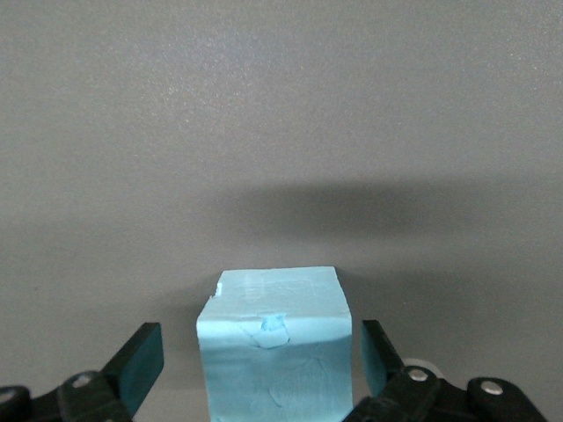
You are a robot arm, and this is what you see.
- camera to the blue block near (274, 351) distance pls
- about 0.132 m
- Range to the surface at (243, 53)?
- about 0.168 m
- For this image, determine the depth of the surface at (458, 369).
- about 0.199 m
